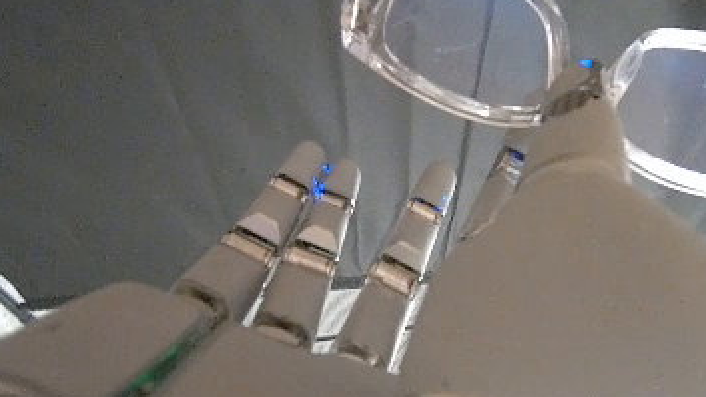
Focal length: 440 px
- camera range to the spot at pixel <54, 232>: 697 mm
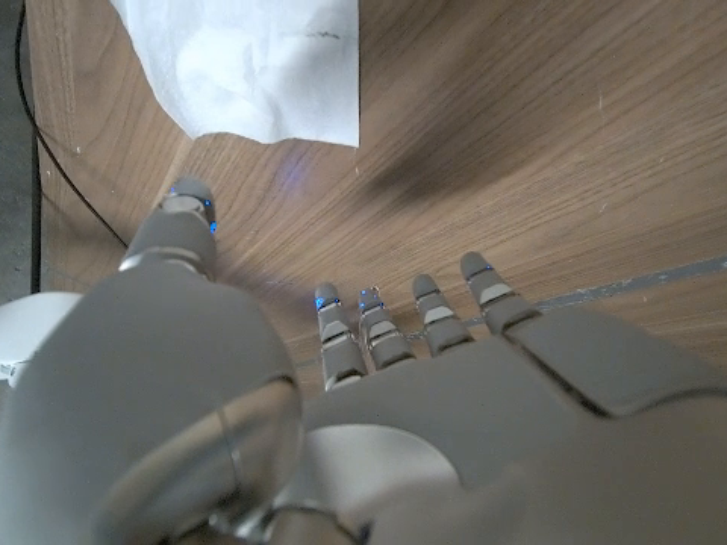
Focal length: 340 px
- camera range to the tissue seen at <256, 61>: 207 mm
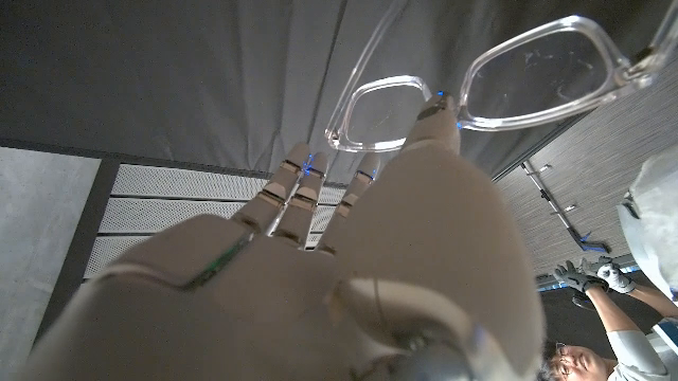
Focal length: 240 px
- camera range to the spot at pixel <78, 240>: 1072 mm
